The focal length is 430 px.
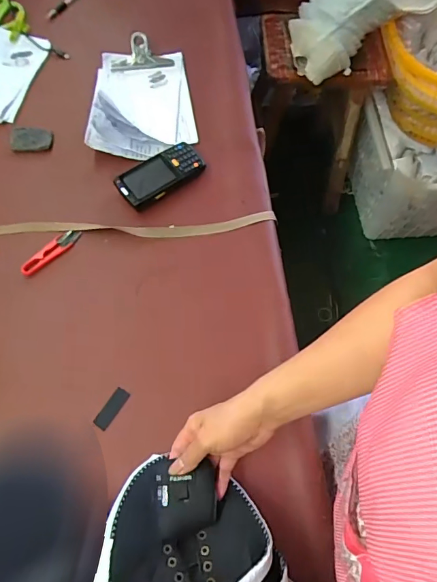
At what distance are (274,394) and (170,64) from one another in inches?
26.27

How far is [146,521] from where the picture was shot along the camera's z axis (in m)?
0.468

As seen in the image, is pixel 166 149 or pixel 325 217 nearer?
pixel 166 149

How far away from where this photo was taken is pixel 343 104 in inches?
58.19

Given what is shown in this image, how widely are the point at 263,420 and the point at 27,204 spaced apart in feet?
1.611

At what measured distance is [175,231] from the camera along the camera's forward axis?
0.670 metres

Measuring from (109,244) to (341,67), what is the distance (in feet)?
2.500

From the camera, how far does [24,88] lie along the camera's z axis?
2.603ft

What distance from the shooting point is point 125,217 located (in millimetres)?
674

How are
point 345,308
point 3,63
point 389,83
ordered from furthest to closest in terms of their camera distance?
point 345,308, point 389,83, point 3,63

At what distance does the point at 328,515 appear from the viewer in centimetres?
52.0

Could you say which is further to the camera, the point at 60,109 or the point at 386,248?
the point at 386,248

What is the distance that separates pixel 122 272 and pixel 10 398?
0.975 ft

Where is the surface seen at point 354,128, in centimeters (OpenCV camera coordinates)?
(39.4, -47.1, 123.6)

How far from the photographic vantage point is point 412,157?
4.004 ft

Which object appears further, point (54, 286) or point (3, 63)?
point (3, 63)

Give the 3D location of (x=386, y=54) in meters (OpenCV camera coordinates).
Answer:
(0.431, -0.605, 1.090)

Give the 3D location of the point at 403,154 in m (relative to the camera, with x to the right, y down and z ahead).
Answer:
(0.546, -0.404, 1.260)

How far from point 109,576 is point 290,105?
1476 mm

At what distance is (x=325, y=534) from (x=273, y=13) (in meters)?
1.235

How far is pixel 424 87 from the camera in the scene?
3.424 feet

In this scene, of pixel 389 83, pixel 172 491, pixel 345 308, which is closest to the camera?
pixel 172 491

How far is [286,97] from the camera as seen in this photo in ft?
4.879
